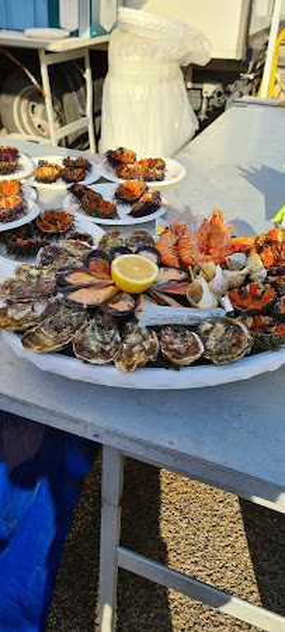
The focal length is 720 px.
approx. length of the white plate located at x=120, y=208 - 0.2 m
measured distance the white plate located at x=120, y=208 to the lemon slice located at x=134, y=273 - 0.5 m
